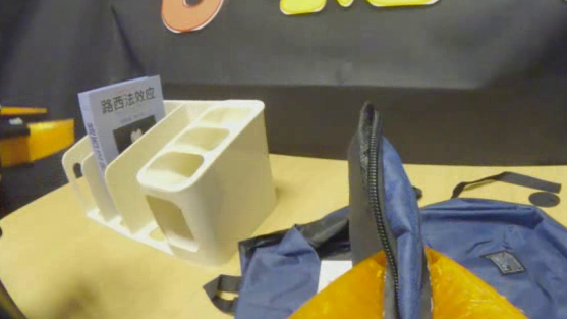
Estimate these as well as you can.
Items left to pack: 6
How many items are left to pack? There are 6 items left to pack.
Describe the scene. A cream plastic rack holding a book with Chinese characters on its cover stands on a light wooden table. Beside it lies a dark blue bag, with part of its zippered fabric raised near orange gripper fingers. A dark cloth with colourful shapes along its top hangs behind the table.
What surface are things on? A light wooden table.
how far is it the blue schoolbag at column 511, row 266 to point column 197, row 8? 95.6 cm
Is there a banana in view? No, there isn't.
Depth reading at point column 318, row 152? 77.4 cm
